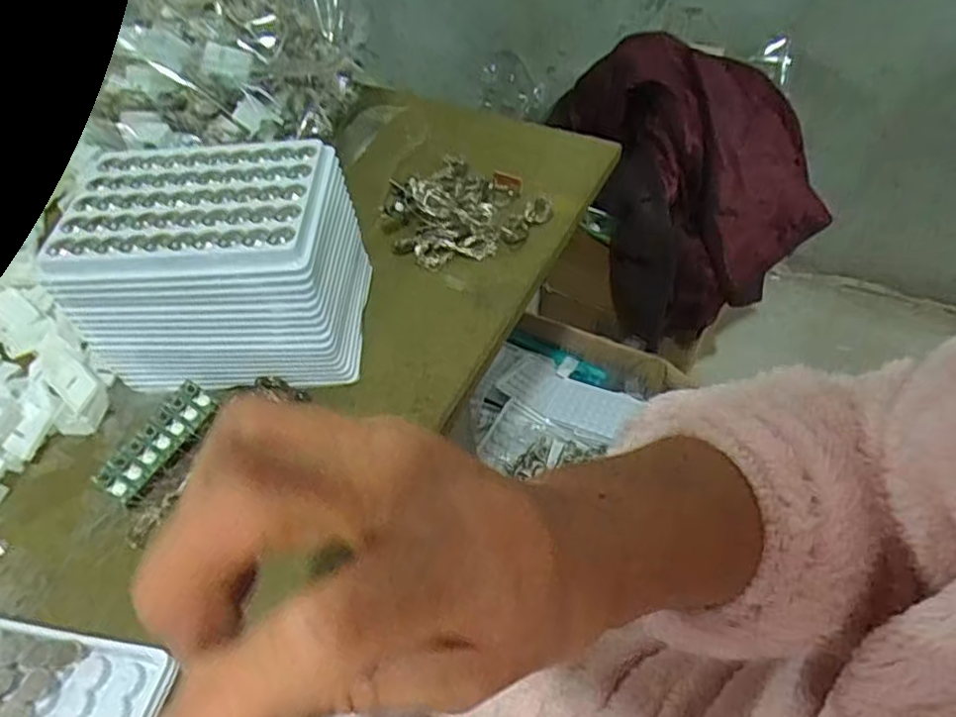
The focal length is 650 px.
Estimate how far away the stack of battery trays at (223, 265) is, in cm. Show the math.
Edges: (35, 265), (370, 265)
Physical size ≈ 18.0 cm
Size in pixels = 370 − 35 = 335 px
Depth = focal length × physical size ÷ size in pixels = 650 × 18.0 ÷ 335 = 34.9 cm
